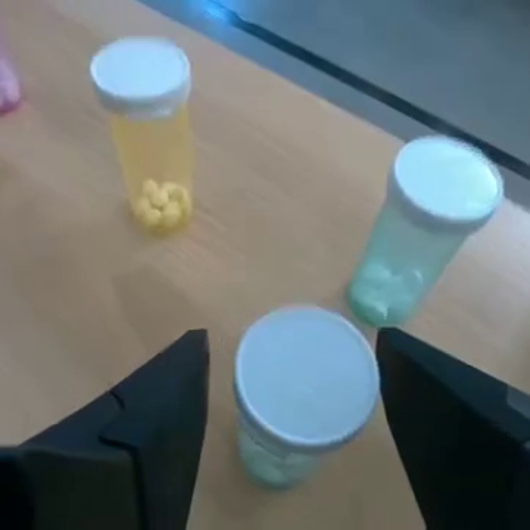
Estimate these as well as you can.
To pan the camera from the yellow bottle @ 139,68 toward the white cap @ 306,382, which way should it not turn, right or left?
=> Left.
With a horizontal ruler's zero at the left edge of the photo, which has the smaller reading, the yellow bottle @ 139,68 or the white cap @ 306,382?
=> The yellow bottle.
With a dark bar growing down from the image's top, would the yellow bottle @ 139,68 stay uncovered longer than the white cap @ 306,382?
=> No.
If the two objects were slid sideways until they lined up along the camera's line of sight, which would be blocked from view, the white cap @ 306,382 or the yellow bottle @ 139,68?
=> The yellow bottle.
